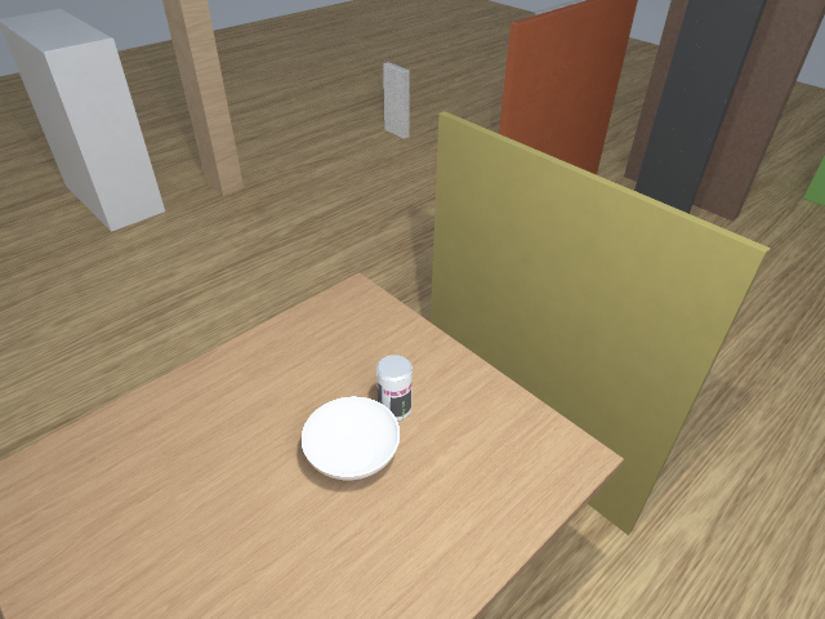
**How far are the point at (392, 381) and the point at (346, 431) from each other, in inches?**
6 in

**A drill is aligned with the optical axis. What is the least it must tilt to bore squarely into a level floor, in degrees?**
49°

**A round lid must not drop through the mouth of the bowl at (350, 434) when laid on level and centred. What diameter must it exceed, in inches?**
7 in

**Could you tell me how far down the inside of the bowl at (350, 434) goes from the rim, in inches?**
2 in

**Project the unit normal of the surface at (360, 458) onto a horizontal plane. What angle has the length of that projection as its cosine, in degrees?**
90°

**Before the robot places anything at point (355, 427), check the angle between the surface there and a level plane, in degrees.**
36°

